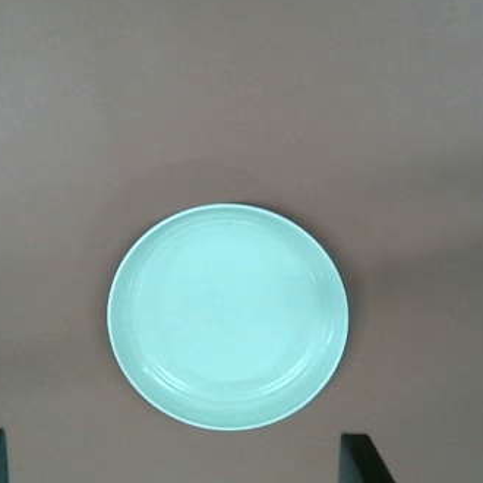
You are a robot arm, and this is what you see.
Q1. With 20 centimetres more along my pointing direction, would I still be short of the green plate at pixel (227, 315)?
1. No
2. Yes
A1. 2.

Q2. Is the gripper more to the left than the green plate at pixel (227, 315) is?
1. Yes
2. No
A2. 1.

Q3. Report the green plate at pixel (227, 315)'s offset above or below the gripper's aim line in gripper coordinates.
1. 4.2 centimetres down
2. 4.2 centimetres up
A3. 1.

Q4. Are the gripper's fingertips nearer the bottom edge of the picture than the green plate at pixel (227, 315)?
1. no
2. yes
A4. 2.

